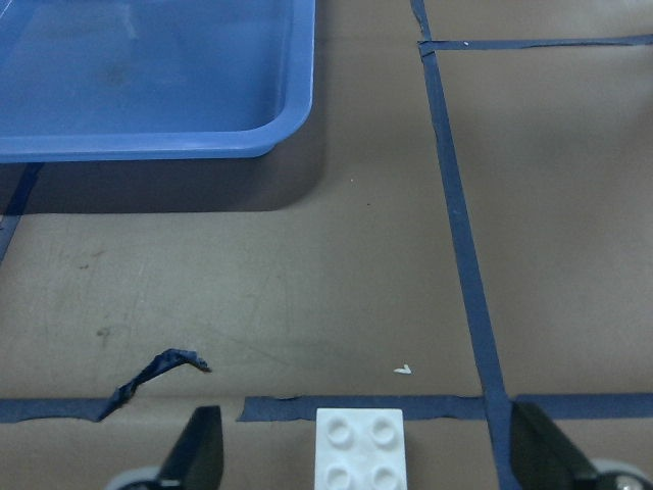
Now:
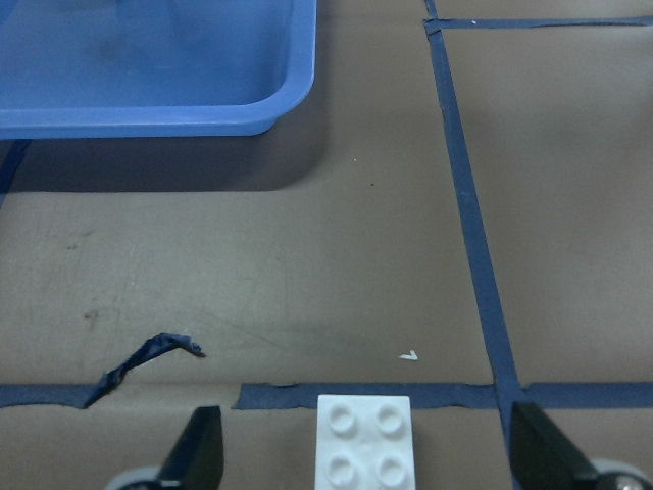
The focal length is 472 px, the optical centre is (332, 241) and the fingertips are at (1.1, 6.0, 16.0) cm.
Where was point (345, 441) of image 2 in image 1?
[342, 452]
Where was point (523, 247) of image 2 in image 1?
[512, 264]
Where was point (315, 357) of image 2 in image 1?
[315, 371]
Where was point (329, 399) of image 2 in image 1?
[327, 412]
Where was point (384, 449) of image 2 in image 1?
[378, 459]
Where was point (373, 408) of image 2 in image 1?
[368, 421]
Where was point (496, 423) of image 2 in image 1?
[484, 433]
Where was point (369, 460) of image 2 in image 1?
[365, 470]
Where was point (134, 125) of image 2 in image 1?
[141, 150]
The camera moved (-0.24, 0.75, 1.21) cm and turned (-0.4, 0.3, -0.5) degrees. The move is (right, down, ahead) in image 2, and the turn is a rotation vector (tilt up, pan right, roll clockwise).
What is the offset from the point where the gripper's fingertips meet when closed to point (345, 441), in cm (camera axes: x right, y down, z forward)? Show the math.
Same point in image 1: (342, 452)
Lens distortion: small
Corrected for the turn = (342, 452) rotated by (0.4, -0.3, 0.5) degrees = (338, 448)
Shift in x = 338 − 345 = -7 px, too small to triangulate
Depth ≈ 15.4 cm
Right of the camera = (x − centre x) × depth / focal length = (345 − 332) × 15.4 / 472 = 0.4 cm
Down from the camera = (y − centre y) × depth / focal length = (441 − 241) × 15.4 / 472 = 6.5 cm
From the fingertips = (right, down, depth) − fingertips = (0.4, 6.5, 15.4) − (1.1, 6.0, 16.0) = (-0.7, 0.5, -0.6) cm
Would the fingertips close on that exact spot? yes
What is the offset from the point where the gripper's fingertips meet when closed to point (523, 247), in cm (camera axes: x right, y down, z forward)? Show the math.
Same point in image 1: (512, 264)
Lens distortion: small
Corrected for the turn = (512, 264) rotated by (0.4, -0.3, 0.5) degrees = (509, 262)
Shift in y = 262 − 247 = 15 px
Pixels from centre = 262 − 241 = 21 px
Depth = (focal length × move down − pixels from centre × move ahead) / shift = (472 × 0.75 − 21 × 1.21) / 15 = (354 − 25.41) / 15 = 328.59 / 15 = 21.9 cm
Right of the camera = (x − centre x) × depth / focal length = (523 − 332) × 21.9 / 472 = 8.9 cm
Down from the camera = (y − centre y) × depth / focal length = (247 − 241) × 21.9 / 472 = 0.3 cm
From the fingertips = (right, down, depth) − fingertips = (8.9, 0.3, 21.9) − (1.1, 6.0, 16.0) = (7.8, -5.7, 5.9) cm
Would the fingertips close on that exact spot? no
